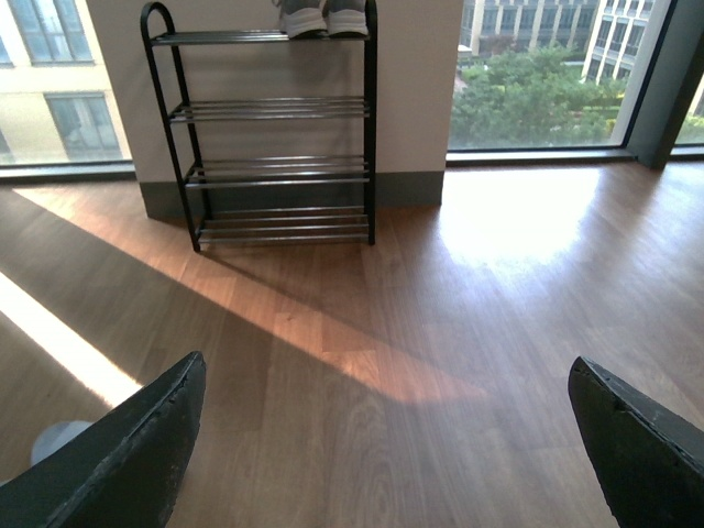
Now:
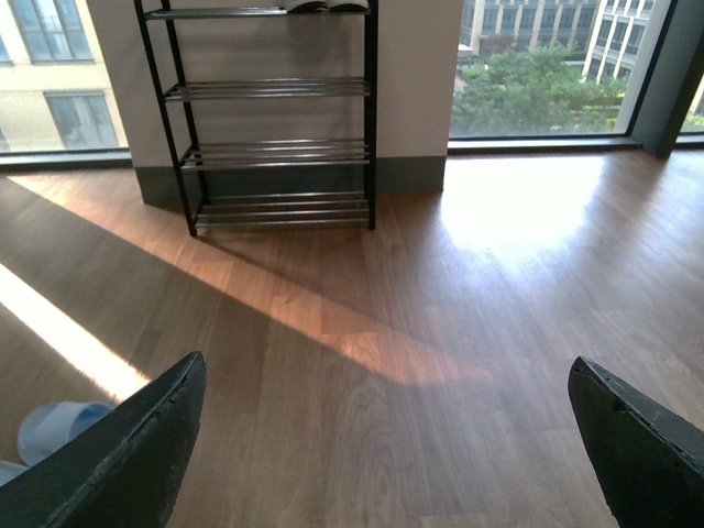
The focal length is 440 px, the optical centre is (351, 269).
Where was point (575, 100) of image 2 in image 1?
[575, 101]
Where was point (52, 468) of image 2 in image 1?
on the gripper
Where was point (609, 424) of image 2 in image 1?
on the gripper
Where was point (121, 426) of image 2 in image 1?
on the gripper
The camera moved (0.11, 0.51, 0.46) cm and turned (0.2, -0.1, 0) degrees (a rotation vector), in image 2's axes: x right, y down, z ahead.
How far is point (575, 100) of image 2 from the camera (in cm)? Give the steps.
Match in image 1: (575, 101)
Lens distortion: small
Without the rotation = (575, 101) rotated by (-0.2, 0.1, 0) degrees = (576, 103)
Shift in y = 103 − 100 = 3 px, too small to triangulate
Estimated depth ≈ 166.6 cm
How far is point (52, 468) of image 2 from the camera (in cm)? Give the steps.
Match in image 1: it moves with the camera, so can't triangulate
Estimated depth ≈ 6.3 cm
